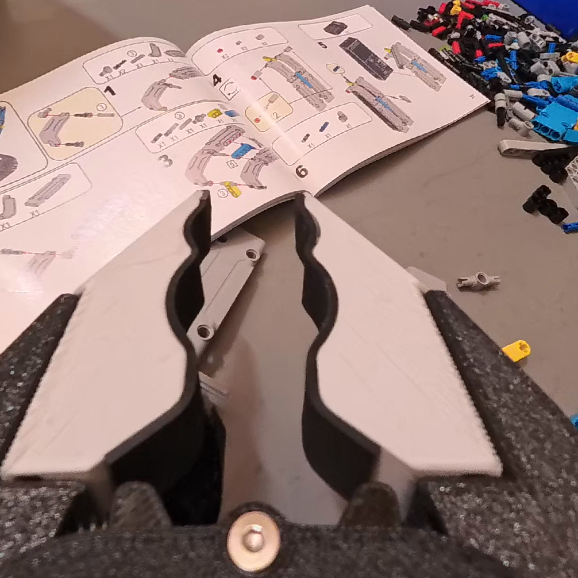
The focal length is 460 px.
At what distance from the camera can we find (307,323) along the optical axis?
21.6 centimetres

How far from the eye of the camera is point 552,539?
0.201ft

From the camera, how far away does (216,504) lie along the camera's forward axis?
17.2 cm

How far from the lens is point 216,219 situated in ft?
0.673

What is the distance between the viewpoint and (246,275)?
0.669ft

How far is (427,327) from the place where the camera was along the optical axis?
8.9 cm

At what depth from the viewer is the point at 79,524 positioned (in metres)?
0.060

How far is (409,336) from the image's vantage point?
0.086 m

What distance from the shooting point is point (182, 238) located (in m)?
0.108
